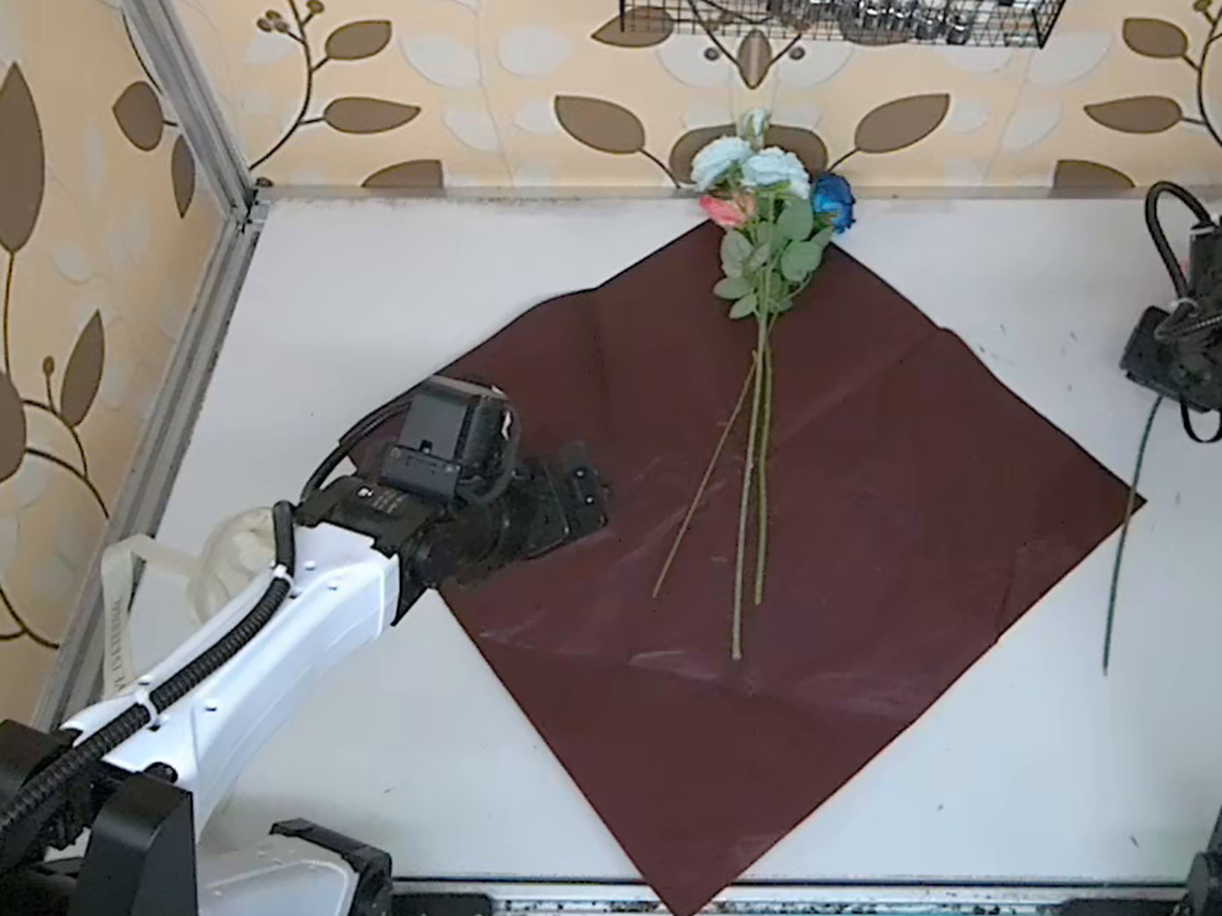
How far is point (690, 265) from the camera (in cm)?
115.9
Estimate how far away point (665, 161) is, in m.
1.235
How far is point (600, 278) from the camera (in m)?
1.157
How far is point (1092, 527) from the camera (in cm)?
96.5
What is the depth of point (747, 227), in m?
1.157
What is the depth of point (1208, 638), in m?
0.892
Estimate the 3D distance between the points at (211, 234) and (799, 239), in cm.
68.7
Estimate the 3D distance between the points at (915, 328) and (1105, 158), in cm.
32.4
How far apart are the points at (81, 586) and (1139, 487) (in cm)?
97.6
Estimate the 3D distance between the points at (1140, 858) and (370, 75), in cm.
100.0
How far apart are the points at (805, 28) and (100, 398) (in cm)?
77.8
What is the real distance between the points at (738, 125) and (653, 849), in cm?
72.9
